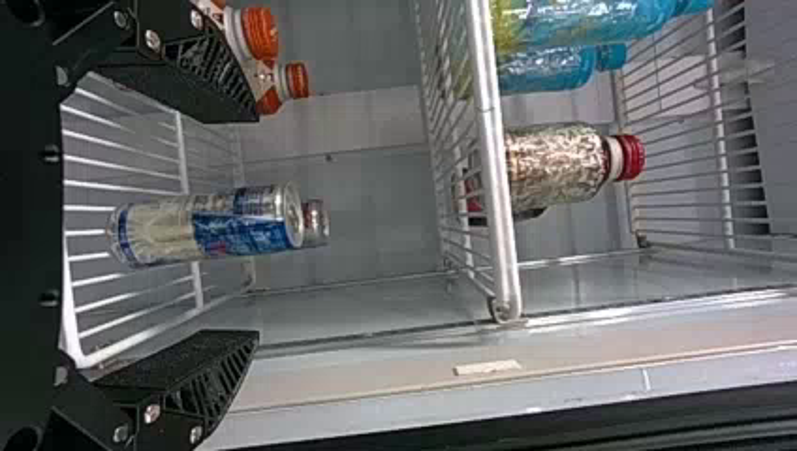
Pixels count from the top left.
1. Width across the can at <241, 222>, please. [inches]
1.9 inches
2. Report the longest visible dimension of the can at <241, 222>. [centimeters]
13.8 centimeters
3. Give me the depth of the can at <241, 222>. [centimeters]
29.9 centimeters
